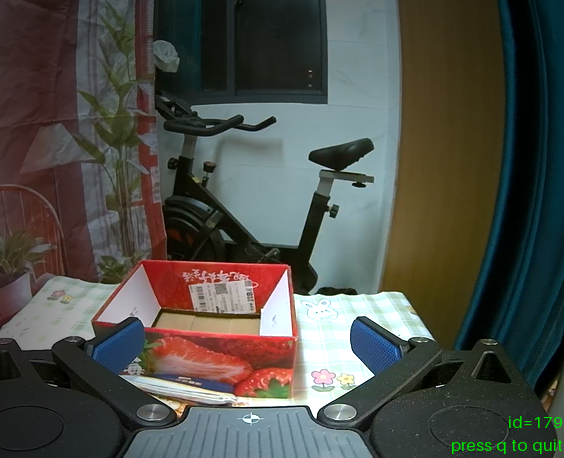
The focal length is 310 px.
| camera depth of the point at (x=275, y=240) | 1.584 m |
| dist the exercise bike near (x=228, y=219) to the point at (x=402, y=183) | 0.765 m |
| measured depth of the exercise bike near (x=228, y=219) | 1.325 m |
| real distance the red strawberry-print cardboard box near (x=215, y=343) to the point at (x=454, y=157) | 0.717 m |
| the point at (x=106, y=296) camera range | 0.691 m |
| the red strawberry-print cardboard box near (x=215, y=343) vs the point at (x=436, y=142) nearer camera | The red strawberry-print cardboard box near (x=215, y=343) |
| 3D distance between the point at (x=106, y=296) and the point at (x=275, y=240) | 0.985 m |
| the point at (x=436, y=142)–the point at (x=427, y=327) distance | 0.548 m |
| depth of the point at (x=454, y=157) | 0.727 m |
